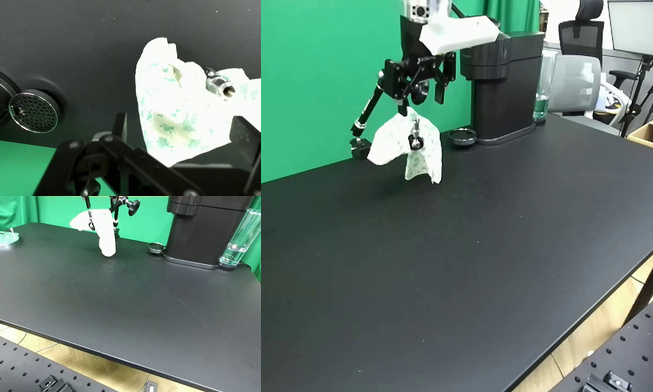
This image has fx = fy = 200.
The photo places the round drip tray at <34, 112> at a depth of 0.38 m.
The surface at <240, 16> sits 0.28 m from the camera.
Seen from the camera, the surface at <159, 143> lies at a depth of 0.18 m.
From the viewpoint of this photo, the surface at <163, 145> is 0.18 m away.
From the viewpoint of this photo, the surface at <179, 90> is 0.18 m away.
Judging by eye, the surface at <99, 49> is 0.33 m from the camera.
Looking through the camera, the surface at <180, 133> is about 0.17 m away.
